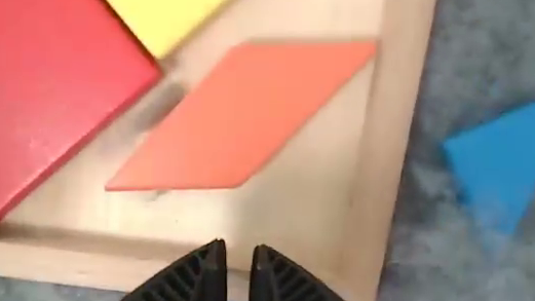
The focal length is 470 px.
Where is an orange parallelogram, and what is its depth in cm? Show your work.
Location: (243, 111)
Endpoints: (204, 79), (276, 152)
Span in pixels = √((276 - 204)² + (152 - 79)²) = 103 px
Actual span ≈ 2.6 cm
Distance = focal length × actual span / span in pixels = 470 × 2.6 / 103 = 11.9 cm
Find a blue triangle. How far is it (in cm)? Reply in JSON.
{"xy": [509, 167], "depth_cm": 11.0}
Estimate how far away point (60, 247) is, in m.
0.13
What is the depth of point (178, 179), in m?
0.12
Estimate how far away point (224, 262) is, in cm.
11.5
